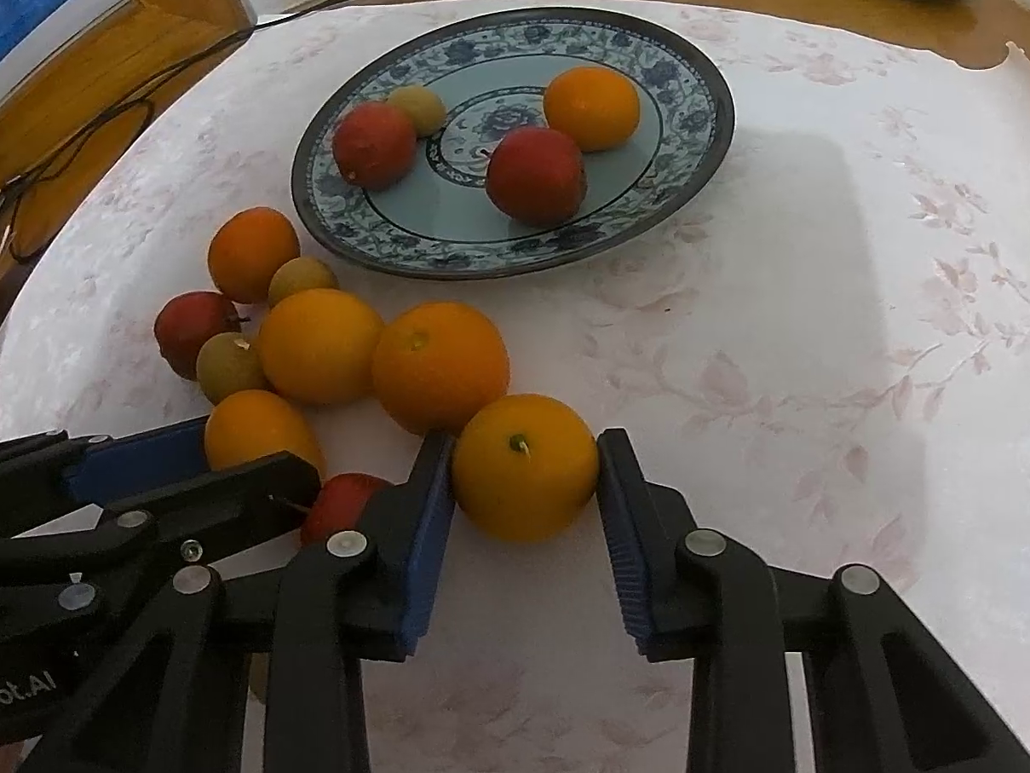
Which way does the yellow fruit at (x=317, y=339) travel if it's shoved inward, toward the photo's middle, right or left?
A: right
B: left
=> A
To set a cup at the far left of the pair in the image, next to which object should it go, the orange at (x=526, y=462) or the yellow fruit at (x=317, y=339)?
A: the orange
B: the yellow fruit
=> B
